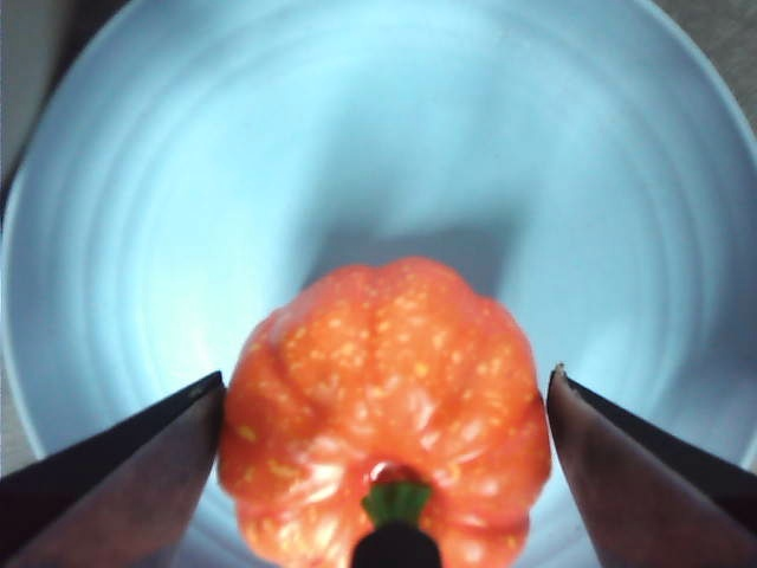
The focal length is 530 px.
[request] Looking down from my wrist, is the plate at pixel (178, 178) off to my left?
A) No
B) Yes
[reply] B
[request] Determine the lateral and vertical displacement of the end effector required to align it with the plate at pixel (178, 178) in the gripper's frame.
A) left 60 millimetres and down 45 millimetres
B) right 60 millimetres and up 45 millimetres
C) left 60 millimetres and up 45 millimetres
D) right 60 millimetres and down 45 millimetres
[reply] C
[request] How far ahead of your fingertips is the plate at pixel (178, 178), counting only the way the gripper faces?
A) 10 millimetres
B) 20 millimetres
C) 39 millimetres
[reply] C
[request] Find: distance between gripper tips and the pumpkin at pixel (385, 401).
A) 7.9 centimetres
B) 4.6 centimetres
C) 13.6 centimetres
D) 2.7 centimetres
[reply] D
